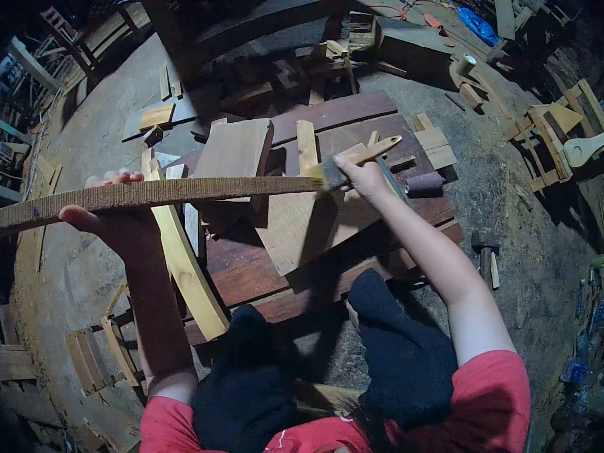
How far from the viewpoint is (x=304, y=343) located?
1.914 ft

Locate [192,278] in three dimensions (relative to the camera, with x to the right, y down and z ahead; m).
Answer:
(-0.241, 0.113, 0.458)

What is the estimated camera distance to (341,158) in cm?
38.4

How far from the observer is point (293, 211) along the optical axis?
48.8 centimetres

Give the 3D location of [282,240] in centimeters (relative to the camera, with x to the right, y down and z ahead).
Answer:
(-4.0, 2.9, 48.1)

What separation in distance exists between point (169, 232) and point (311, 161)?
375mm

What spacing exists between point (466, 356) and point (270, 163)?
21.77 inches

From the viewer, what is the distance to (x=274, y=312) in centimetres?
50.9

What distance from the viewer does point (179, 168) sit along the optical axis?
577 mm

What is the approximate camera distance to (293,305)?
514 mm

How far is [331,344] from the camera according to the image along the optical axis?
58.4 centimetres

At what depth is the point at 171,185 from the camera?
0.648 feet

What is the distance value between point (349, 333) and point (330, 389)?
6.69 inches

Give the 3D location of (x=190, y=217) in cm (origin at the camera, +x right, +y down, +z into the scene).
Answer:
(-27.9, -2.5, 53.2)

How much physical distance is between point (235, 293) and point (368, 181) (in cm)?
38.7

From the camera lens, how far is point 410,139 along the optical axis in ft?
1.916
